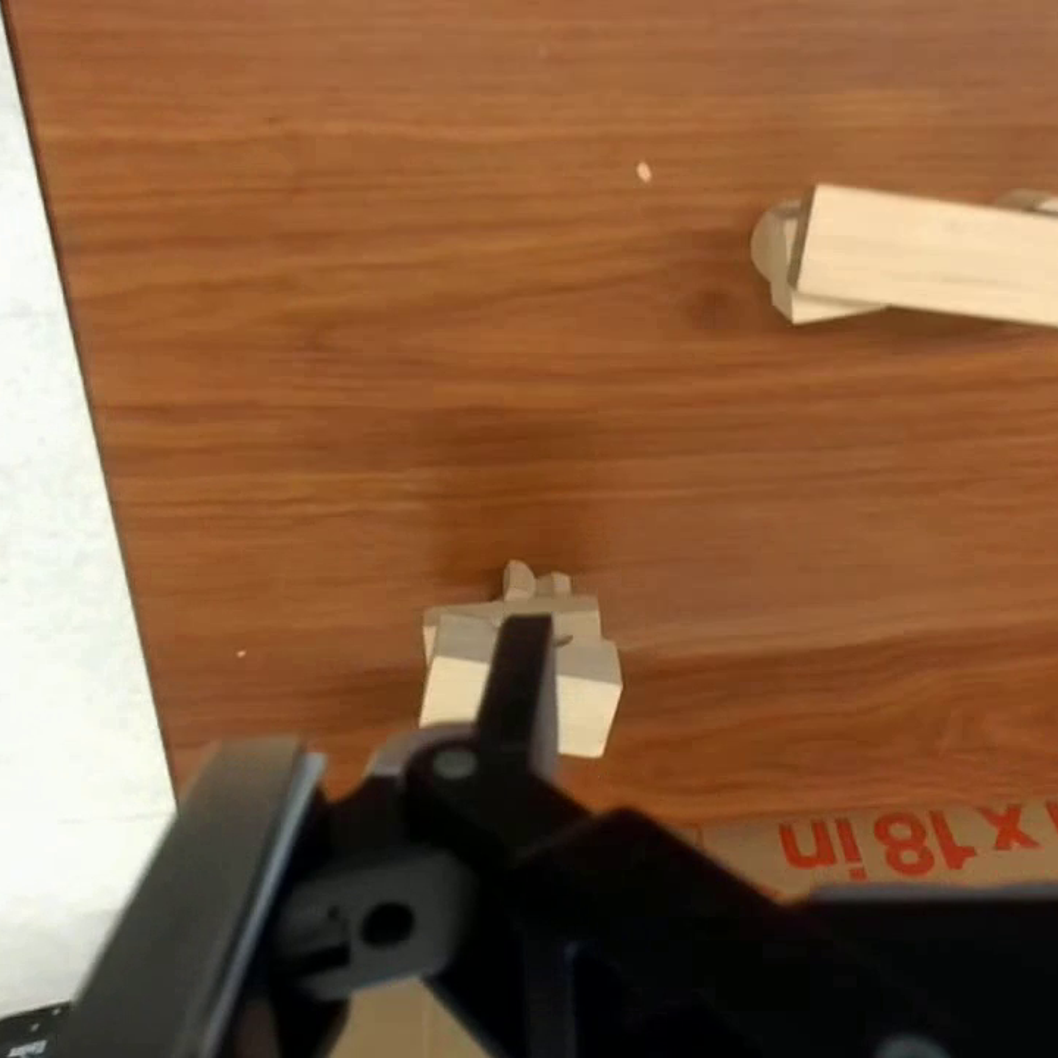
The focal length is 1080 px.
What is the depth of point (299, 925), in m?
0.105
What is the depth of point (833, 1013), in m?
0.072
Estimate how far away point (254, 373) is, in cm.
36.2
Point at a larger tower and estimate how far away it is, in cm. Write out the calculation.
Location: (961, 259)
Opposite edges: (953, 314), (956, 203)
Size in pixels = √((956 - 953)² + (314 - 203)²) = 111 px
Physical size ≈ 3.0 cm
Depth = focal length × physical size / size in pixels = 1080 × 3.0 / 111 = 29.2 cm
